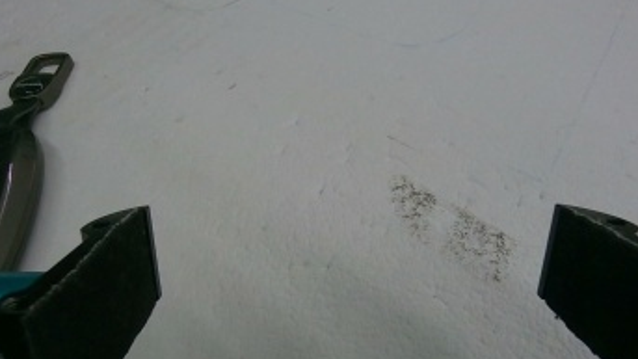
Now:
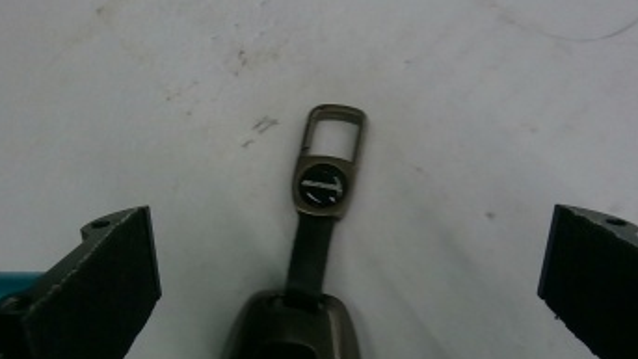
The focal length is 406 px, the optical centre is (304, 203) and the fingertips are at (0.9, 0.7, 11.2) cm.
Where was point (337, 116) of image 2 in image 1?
[51, 58]
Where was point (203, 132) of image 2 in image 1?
out of view
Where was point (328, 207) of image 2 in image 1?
[33, 94]
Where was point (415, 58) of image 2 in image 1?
[111, 30]
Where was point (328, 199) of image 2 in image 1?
[34, 91]
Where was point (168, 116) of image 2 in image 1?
out of view
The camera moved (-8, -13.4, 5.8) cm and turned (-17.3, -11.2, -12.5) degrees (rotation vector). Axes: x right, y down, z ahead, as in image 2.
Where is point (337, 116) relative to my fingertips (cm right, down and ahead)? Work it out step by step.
Same point in image 1: (51, 58)
Lens distortion: small
With the camera's turn undone = (51, 58) rotated by (17.3, 11.2, 12.5) degrees = (168, -129)
Shift in y = -129 - 116 = -245 px
Pixels from centre = -129 - 203 = -332 px
Depth = (focal length * move down - pixels from centre * move ahead) / shift = (406 * (-13.4) - (-332) * 5.8) / (-245) = (-5440.4 - (-1925.6)) / (-245) = -3514.8 / (-245) = 14.3 cm
Right of the camera = (x - centre x) * depth / focal length = (337 - 304) * 14.3 / 406 = 1.2 cm
Down from the camera = (y - centre y) * depth / focal length = (116 - 203) * 14.3 / 406 = -3.1 cm
From the fingertips = (right, down, depth) - fingertips = (1.2, -3.1, 14.3) - (0.9, 0.7, 11.2) = (0.3, -3.8, 3.1) cm
Would closing now pinch that exact spot? no
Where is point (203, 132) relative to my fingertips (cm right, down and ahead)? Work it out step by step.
Same point in image 1: out of view, so can't triangulate
Estimated depth: about 15.1 cm
Right of the camera = (x - centre x) * depth / focal length = (203 - 304) * 15.1 / 406 = -3.8 cm
Down from the camera = (y - centre y) * depth / focal length = (132 - 203) * 15.1 / 406 = -2.6 cm
From the fingertips = (right, down, depth) - fingertips = (-3.8, -2.6, 15.1) - (0.9, 0.7, 11.2) = (-4.7, -3.3, 3.9) cm
Would closing now pinch that exact spot? no
